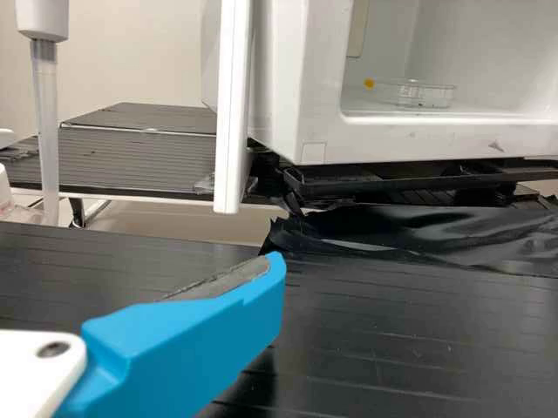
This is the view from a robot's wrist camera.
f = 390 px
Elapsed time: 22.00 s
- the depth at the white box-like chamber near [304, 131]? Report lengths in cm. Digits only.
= 28.4
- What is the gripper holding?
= Nothing visible.
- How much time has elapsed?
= The elapsed time is 22.00 s.
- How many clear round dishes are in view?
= One.
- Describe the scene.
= A blue gripper finger with a grey pad reaches over a dark, ridged surface. Behind it stands an open white box-like appliance with a clear, shallow dish inside. More dark shelving and a pale wall are visible in the background.
